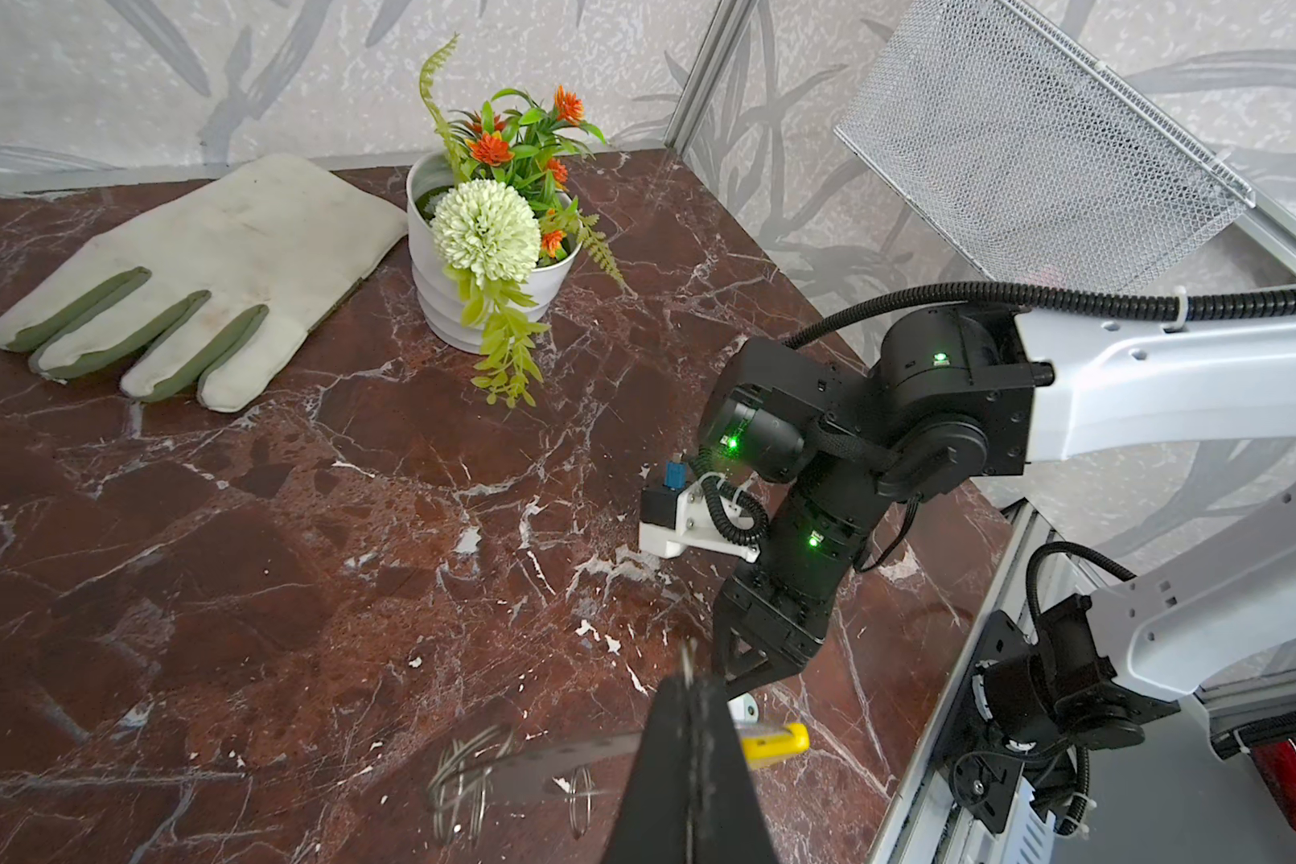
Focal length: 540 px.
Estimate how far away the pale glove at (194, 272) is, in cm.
39.9
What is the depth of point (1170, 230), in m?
0.53
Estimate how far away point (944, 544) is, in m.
0.62
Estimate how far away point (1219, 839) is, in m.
0.54
